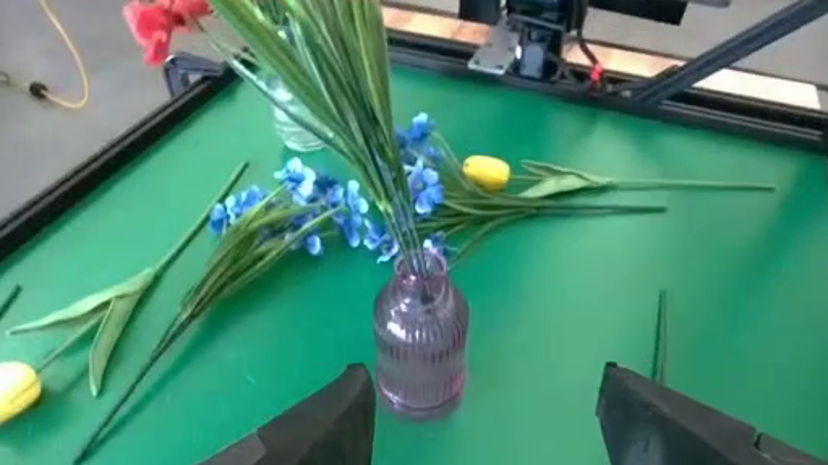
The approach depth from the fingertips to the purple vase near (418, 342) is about 19cm.
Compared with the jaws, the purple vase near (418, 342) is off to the left.
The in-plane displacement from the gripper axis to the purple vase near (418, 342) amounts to 2cm to the left and 8cm down.
